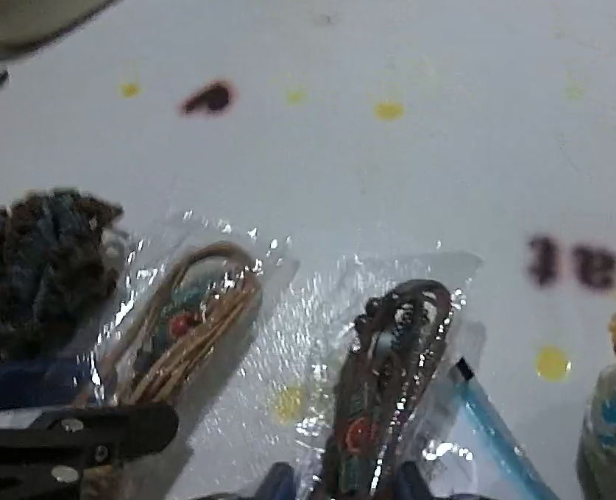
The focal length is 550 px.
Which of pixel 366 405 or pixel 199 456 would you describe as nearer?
pixel 366 405

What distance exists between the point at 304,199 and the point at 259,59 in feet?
0.401

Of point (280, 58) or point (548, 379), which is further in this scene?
point (280, 58)

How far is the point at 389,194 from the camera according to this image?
250mm

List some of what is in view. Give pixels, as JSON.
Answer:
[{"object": "clear bag", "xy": [381, 389]}]

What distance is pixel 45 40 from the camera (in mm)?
409

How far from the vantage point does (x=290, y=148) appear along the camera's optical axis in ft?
0.906

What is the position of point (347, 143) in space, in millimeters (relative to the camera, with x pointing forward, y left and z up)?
(272, -19, 54)

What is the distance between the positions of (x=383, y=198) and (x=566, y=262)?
8.7cm

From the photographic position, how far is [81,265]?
219mm

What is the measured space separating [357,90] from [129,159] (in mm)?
131

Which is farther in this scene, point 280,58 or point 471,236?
point 280,58

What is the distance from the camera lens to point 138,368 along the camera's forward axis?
202 mm

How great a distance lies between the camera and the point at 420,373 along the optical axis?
0.142 meters

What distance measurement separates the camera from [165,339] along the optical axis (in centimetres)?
20.7

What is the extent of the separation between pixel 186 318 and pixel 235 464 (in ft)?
0.196

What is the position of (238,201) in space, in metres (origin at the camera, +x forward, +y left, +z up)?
(0.262, 0.034, 0.024)

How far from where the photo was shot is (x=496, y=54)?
11.69 inches
